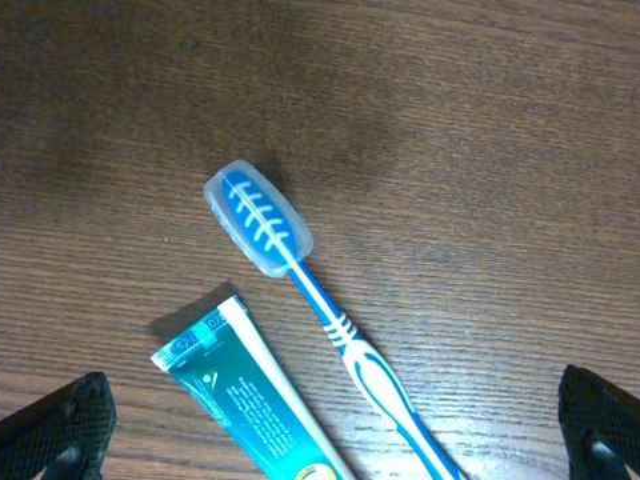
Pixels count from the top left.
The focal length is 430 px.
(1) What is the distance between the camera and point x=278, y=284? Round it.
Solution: 15 cm, roughly.
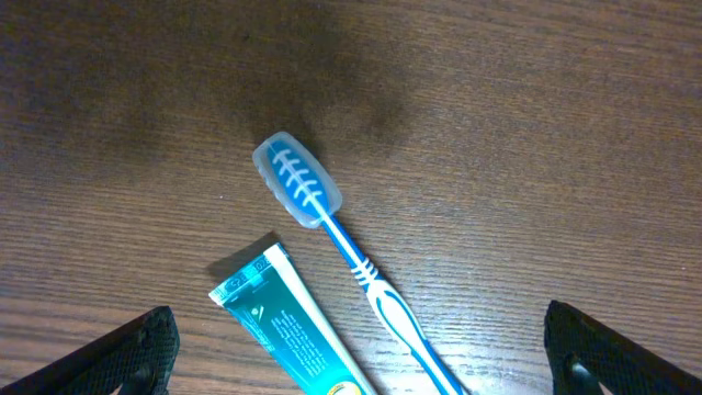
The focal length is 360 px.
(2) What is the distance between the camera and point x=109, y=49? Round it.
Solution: 14 cm, roughly.
